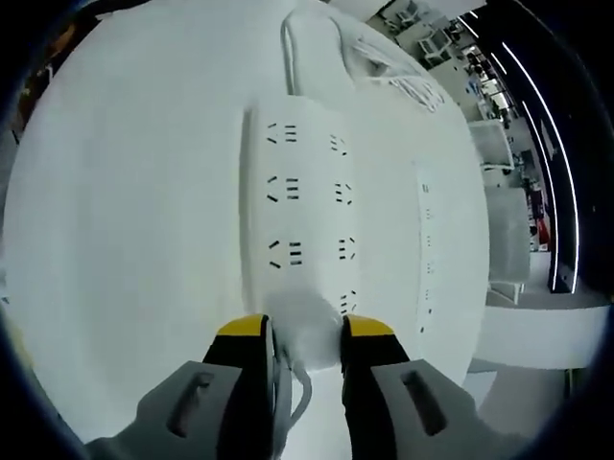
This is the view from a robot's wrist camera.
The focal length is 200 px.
(1) I'd like to know which is nearer the camera: the spot at pixel (x=170, y=333) or the spot at pixel (x=366, y=116).
a: the spot at pixel (x=366, y=116) b: the spot at pixel (x=170, y=333)
Solution: b
(2) how far away is the spot at pixel (x=283, y=140) from the camera in this shot
a: 3.6 inches b: 15.0 inches c: 5.8 inches d: 9.3 inches
Solution: c
(3) When you look at this photo, can you tell me which of the two, the power strip near (x=295, y=211) or the spot at pixel (x=371, y=290), is positioned farther away from the camera that took it?
a: the spot at pixel (x=371, y=290) b: the power strip near (x=295, y=211)
Solution: a
(4) Out of the spot at pixel (x=273, y=305) and the spot at pixel (x=438, y=308), which one is the farther away?
a: the spot at pixel (x=438, y=308) b: the spot at pixel (x=273, y=305)
Solution: a
